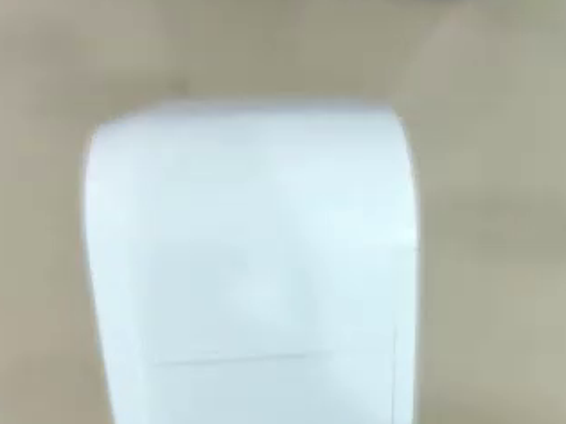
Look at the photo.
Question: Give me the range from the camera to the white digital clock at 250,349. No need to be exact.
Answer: 96 mm

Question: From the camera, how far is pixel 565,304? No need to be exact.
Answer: 278 mm

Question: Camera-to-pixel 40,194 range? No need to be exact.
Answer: 276 mm

